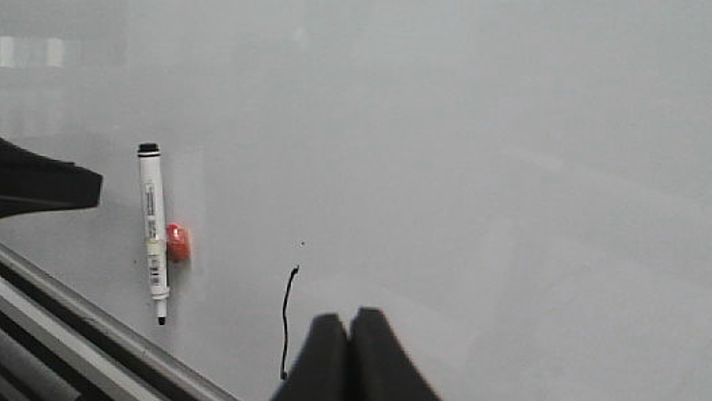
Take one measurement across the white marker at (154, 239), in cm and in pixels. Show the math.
Actual span ≈ 14.4 cm
Endpoints: (148, 143), (161, 324)
Span in pixels = √((161 − 148)² + (324 − 143)²) = 181 px
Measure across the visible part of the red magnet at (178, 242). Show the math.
Actual span ≈ 2.7 cm
Endpoints: (178, 225), (178, 262)
Span in pixels = 262 − 225 = 37 px
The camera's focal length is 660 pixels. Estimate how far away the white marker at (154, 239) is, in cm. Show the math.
Distance from the camera = focal length × actual span / span in pixels = 660 × 14.4 / 181 = 52.5 cm
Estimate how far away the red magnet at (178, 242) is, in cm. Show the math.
Distance from the camera = focal length × actual span / span in pixels = 660 × 2.7 / 37 = 48.2 cm
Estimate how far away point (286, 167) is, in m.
0.424
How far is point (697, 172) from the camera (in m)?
0.277
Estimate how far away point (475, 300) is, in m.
0.354
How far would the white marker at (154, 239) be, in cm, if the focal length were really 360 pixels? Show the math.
Distance from the camera = focal length × actual span / span in pixels = 360 × 14.4 / 181 = 28.6 cm
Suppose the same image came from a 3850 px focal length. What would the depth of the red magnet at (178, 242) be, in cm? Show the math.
Distance from the camera = focal length × actual span / span in pixels = 3850 × 2.7 / 37 = 280.9 cm
